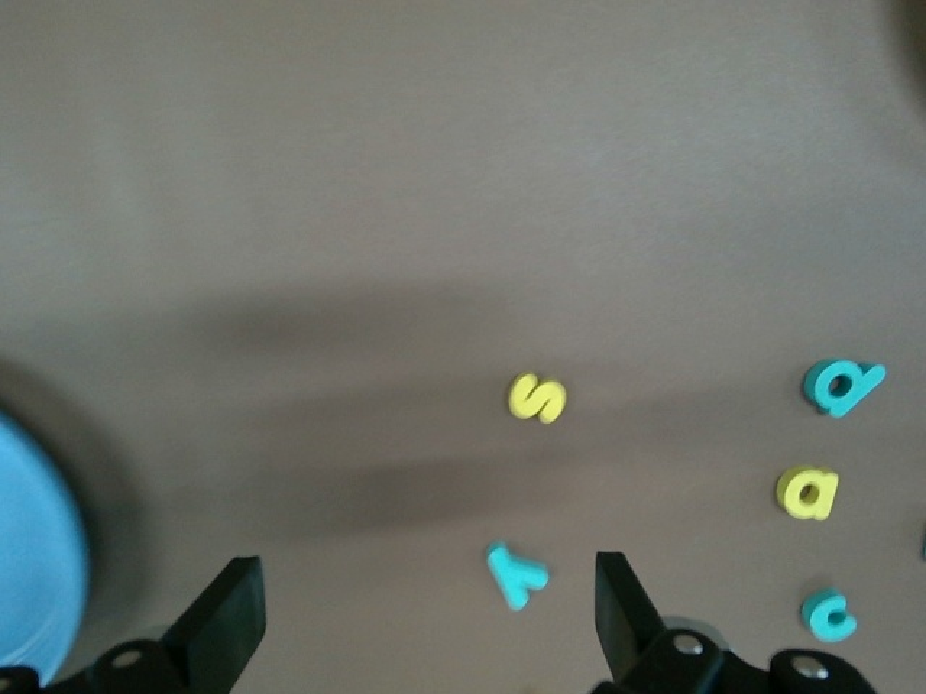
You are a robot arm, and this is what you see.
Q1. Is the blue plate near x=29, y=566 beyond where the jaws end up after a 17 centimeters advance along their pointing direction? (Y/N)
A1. N

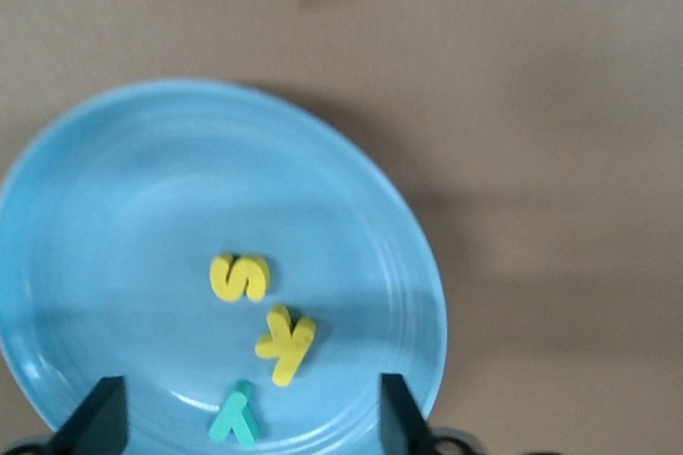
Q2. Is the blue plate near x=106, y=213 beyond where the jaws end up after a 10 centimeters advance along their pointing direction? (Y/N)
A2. N

